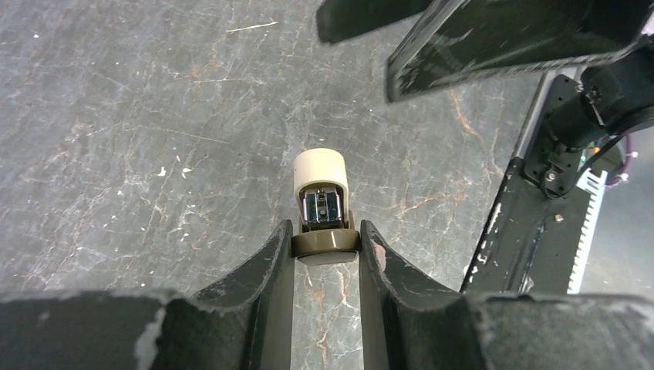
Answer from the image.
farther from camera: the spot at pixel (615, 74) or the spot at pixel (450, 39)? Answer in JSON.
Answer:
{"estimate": "spot at pixel (615, 74)"}
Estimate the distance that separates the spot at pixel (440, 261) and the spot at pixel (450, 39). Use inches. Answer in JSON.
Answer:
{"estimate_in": 13.0}
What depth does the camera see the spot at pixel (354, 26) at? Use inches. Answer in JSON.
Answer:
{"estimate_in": 5.1}
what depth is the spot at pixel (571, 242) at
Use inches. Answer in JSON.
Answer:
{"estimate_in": 16.2}
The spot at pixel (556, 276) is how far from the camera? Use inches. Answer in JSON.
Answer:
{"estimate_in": 15.5}
